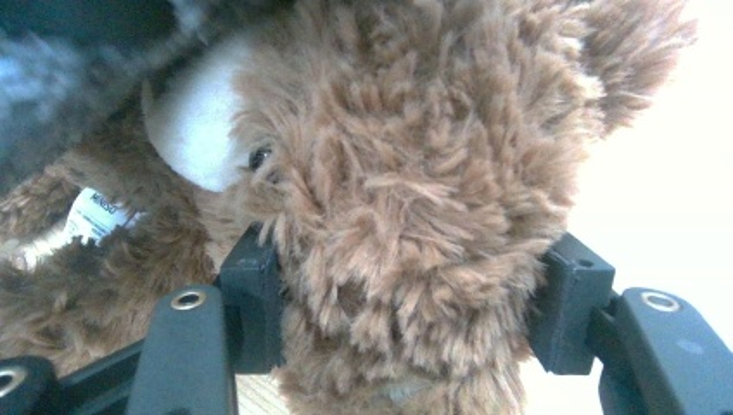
Prompt: What is the distance between the brown plush toy located at <415, 173> and the spot at <353, 272>, measured point to point?
Response: Roughly 0.024 m.

Prompt: Say the depth of the spot at <436, 135>.
Response: The camera is 0.077 m from the spot at <436, 135>.

Prompt: Is it the case that the brown plush toy located at <415, 173> lies farther from the camera than the spot at <721, 255>?
Response: no

Prompt: Distance of the spot at <436, 135> relative to the spot at <246, 227>?
Response: About 0.049 m apart.

Prompt: Distance of the spot at <517, 18> from the lens?
Response: Roughly 0.077 m from the viewpoint.

Prompt: So how far away from us is the spot at <246, 227> in this picture?
Response: Depth: 0.090 m.

